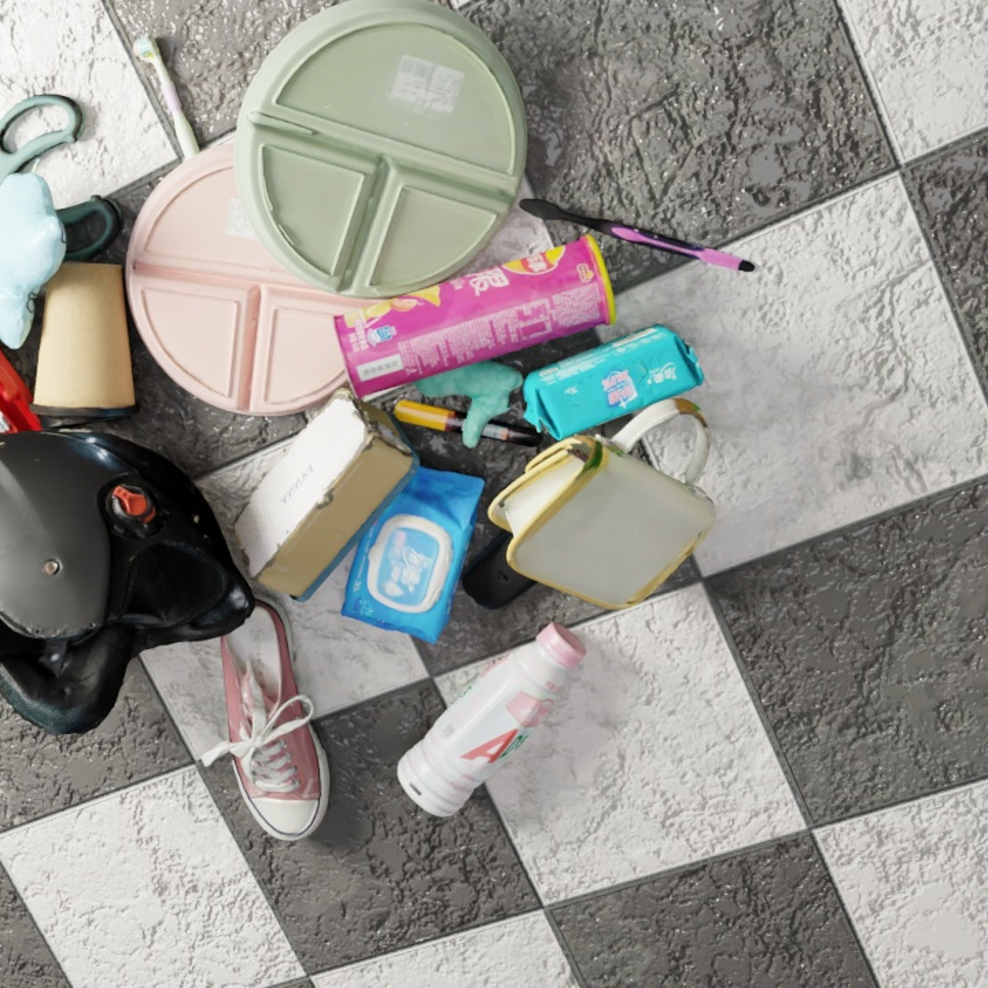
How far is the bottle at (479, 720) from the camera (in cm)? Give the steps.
Edges: (571, 632), (412, 801)
Physical span across the line of sight ~ 20.2 cm
Span in the image = sqrt((571 - 412)**2 + (801 - 632)**2) = 232 px
Focal length ~ 1260 px
Depth = focal length * physical span / span in the image = 1260 * 20.2 / 232 = 109.7 cm
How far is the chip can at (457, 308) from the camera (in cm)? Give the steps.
Edges: (342, 356), (608, 277)
Physical span across the line of sight ~ 21.6 cm
Span in the image = sqrt((608 - 342)**2 + (356 - 277)**2) = 277 px
Depth = focal length * physical span / span in the image = 1260 * 21.6 / 277 = 98.3 cm
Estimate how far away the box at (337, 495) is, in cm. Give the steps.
Edges: (390, 416), (254, 580)
Physical span across the line of sight ~ 17.8 cm
Span in the image = sqrt((390 - 254)**2 + (580 - 416)**2) = 213 px
Depth = focal length * physical span / span in the image = 1260 * 17.8 / 213 = 105.3 cm
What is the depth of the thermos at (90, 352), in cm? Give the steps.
Edges: (72, 261), (86, 421)
Physical span across the line of sight ~ 13.6 cm
Span in the image = sqrt((86 - 72)**2 + (421 - 261)**2) = 161 px
Depth = focal length * physical span / span in the image = 1260 * 13.6 / 161 = 106.4 cm
